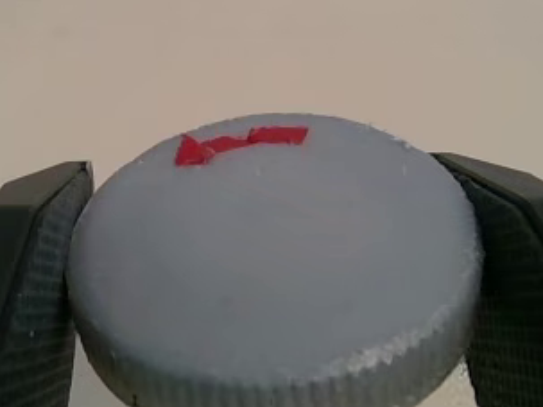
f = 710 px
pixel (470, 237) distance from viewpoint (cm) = 8.0
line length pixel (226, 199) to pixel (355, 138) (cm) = 2.0
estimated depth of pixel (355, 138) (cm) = 9.2
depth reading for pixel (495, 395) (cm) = 8.2
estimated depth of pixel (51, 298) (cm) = 7.5
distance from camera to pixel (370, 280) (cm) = 7.4
